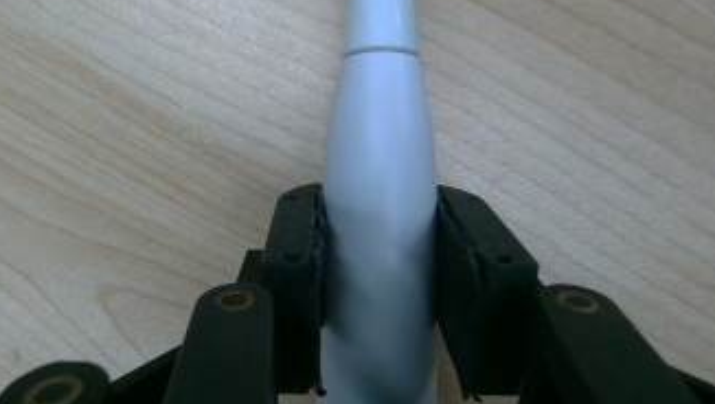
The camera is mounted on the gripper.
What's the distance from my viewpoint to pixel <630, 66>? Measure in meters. 0.113 meters.
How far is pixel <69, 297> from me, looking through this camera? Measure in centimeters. 11.2 centimeters.
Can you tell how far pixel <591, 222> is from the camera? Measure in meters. 0.114 meters.
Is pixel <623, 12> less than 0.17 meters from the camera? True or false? True.
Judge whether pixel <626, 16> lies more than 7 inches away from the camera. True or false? False.
